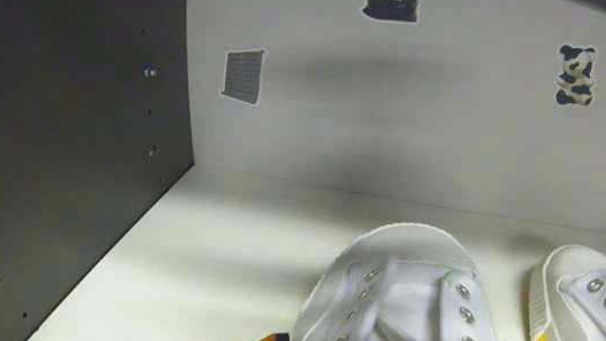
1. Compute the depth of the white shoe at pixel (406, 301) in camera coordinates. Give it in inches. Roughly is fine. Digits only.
5
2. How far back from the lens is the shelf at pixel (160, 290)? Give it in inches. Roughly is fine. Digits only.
7
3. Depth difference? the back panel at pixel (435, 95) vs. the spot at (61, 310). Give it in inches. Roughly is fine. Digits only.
3
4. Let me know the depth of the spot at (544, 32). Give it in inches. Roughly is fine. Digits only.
7
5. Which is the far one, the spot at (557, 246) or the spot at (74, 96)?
spot at (557, 246)
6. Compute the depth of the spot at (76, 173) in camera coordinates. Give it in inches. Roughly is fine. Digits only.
7
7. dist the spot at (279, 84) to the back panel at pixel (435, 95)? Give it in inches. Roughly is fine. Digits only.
4
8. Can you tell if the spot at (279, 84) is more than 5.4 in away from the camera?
yep
